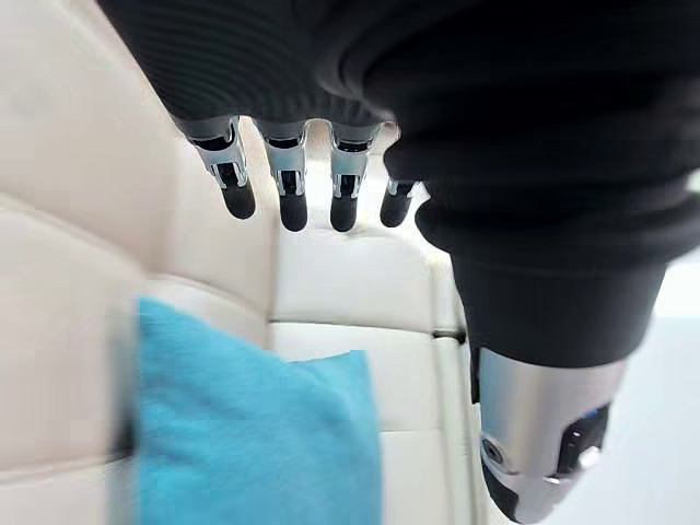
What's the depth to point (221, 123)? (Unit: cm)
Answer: 9.8 cm
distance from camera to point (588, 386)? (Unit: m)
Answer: 0.080 m
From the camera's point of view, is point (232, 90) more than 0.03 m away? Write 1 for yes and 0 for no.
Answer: 1
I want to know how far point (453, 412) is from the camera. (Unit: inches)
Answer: 24.0 in
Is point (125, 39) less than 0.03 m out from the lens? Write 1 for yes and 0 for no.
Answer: 0
